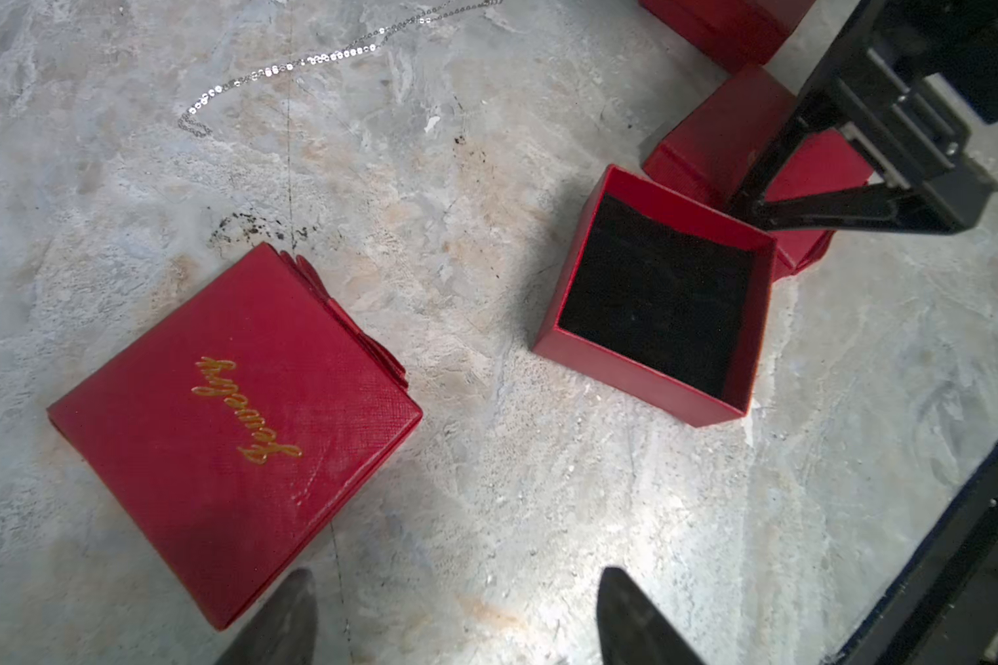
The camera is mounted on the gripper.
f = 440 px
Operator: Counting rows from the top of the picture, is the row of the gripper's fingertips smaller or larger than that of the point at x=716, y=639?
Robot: The row number is smaller for the gripper's fingertips.
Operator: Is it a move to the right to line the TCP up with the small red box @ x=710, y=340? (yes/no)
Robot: yes
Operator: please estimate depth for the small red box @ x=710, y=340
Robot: Maybe 196mm.
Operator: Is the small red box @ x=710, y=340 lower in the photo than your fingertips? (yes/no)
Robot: No.
